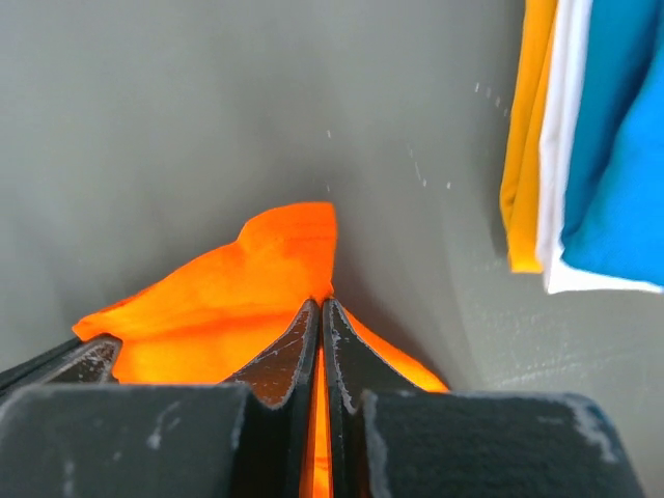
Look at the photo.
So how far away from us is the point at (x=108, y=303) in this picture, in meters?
approximately 0.254 meters
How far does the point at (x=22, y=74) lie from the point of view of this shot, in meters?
approximately 0.237 meters
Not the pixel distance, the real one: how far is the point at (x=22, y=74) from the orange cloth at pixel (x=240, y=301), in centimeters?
approximately 19.3 centimeters
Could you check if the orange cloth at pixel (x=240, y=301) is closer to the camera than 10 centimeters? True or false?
false
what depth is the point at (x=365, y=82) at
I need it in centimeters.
approximately 20.5 centimeters
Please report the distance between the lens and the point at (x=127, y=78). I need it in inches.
approximately 8.9 inches
